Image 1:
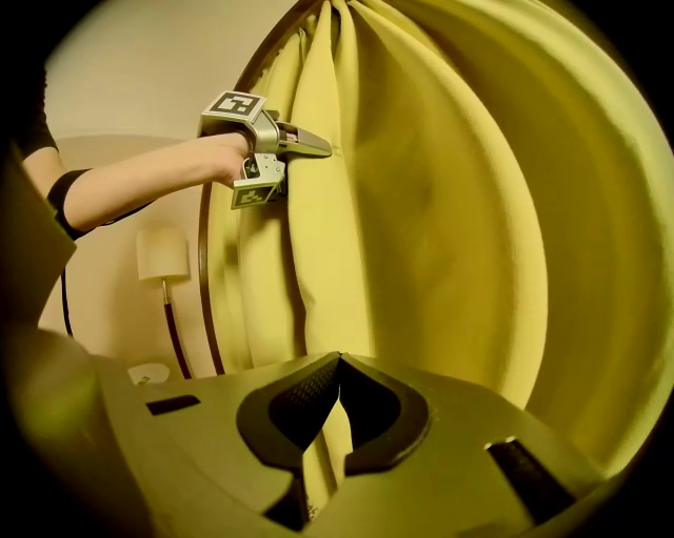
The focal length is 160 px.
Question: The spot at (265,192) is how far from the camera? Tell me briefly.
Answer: 7.1 inches or so.

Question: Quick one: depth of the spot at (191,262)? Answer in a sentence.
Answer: I'd say 44.2 inches.

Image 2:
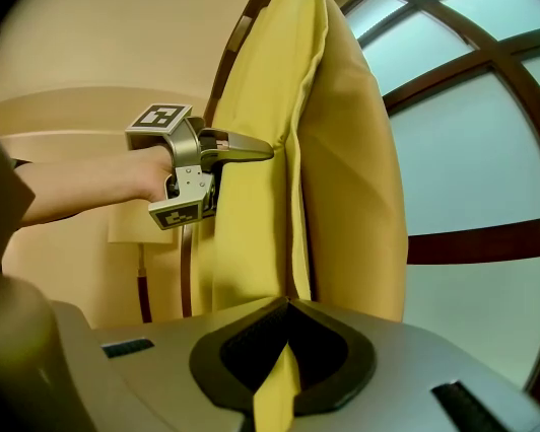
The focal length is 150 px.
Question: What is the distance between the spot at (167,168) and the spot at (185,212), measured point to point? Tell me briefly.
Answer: Best guess: 2.1 inches.

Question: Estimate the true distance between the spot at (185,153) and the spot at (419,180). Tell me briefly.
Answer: Close to 12.6 inches.

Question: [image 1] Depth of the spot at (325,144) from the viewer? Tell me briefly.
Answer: Maybe 8.5 inches.

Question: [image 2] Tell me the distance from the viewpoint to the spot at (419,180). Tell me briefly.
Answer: About 6.8 inches.

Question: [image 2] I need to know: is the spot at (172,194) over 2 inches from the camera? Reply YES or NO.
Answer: YES.

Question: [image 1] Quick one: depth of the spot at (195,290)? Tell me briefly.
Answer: Maybe 43.8 inches.

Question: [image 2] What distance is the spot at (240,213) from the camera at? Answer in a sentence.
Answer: I'd say 6.9 inches.

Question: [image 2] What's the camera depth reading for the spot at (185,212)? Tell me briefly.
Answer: Somewhere near 5.8 inches.

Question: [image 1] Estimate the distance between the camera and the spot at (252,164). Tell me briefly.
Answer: 6.1 inches or so.

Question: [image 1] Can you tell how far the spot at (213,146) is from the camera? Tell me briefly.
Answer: 5.1 inches.

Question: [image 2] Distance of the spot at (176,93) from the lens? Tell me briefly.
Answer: Looks like 50.3 inches.

